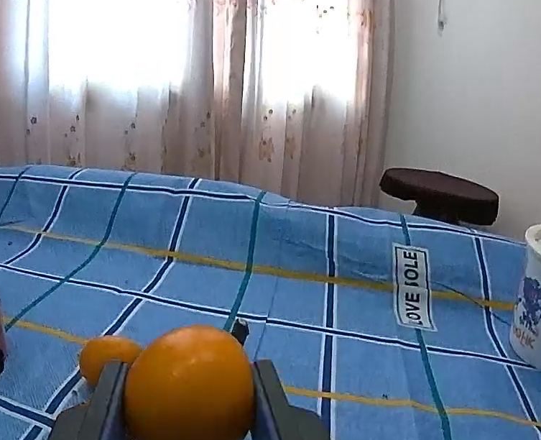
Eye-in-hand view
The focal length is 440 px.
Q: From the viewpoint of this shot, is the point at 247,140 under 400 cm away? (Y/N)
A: Y
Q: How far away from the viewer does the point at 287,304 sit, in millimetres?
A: Close to 362 mm.
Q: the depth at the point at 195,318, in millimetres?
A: Somewhere near 326 mm.
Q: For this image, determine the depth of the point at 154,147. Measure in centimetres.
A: Around 141.9 cm.
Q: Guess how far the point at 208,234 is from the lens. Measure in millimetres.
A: Looks like 434 mm.
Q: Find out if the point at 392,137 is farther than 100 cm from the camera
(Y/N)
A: Y
